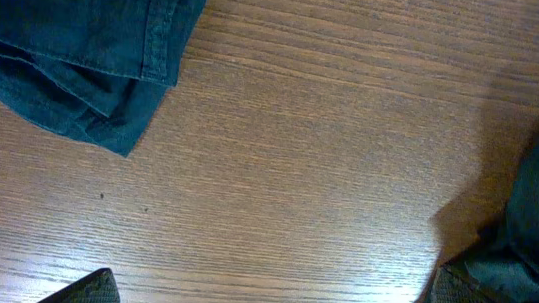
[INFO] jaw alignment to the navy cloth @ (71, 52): 102 millimeters to the left / 54 millimeters up
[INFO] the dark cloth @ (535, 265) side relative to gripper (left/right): right
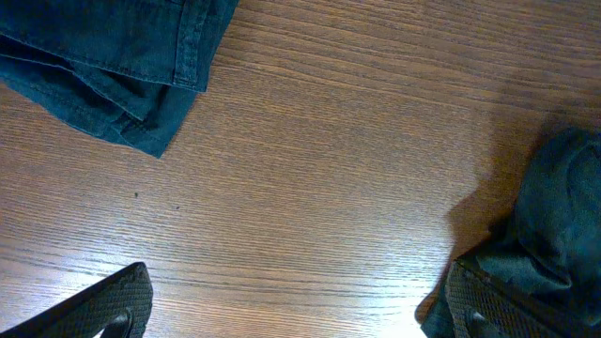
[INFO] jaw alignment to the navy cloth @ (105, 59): 103 millimeters to the left / 54 millimeters up
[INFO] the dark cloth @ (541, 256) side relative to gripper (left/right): right
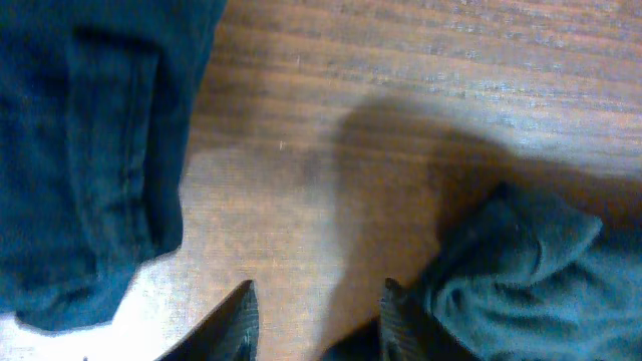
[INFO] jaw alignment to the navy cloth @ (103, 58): 33 millimeters to the left / 67 millimeters up
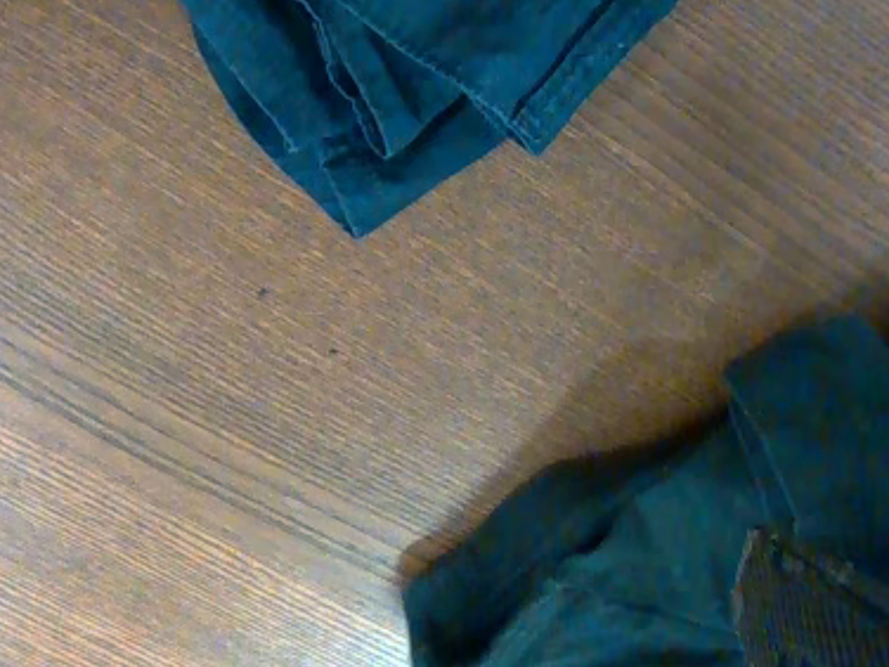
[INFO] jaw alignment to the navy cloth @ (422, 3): 15 millimeters to the right / 53 millimeters up
